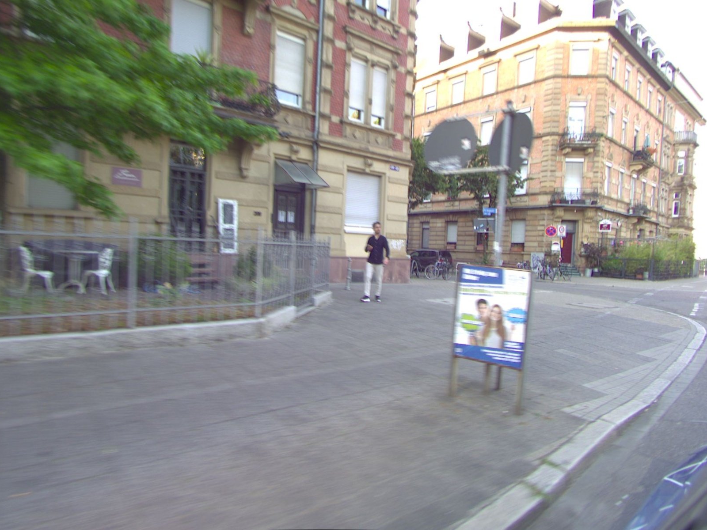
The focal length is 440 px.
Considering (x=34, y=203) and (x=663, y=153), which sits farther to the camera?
(x=663, y=153)

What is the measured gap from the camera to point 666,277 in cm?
2892

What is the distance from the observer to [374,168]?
14932mm

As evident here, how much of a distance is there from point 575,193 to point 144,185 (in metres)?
27.5

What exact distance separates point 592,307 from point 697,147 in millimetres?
42092

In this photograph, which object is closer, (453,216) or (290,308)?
(290,308)

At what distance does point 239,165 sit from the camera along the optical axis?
38.6 ft

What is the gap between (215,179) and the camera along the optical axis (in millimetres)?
11423

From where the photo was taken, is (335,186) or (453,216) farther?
(453,216)

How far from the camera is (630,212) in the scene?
33212 millimetres

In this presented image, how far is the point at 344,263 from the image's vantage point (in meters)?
14.0

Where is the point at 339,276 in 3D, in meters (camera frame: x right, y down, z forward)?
(-0.48, 0.35, 13.92)

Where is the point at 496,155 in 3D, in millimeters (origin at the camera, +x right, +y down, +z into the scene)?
(1443, -1075, 4559)

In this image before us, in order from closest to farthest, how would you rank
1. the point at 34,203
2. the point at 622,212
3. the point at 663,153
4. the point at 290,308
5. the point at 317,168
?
the point at 290,308
the point at 34,203
the point at 317,168
the point at 622,212
the point at 663,153

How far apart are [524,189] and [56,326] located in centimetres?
3093

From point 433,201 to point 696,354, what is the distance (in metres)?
30.2

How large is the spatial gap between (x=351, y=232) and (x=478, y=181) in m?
16.5

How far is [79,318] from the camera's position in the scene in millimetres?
5026

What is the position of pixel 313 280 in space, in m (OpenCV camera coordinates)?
(-0.81, 0.30, 8.62)

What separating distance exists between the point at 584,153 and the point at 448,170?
28.8 m

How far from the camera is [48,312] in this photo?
515 cm

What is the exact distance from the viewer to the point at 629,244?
28.5 metres

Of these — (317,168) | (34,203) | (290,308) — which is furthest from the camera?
(317,168)
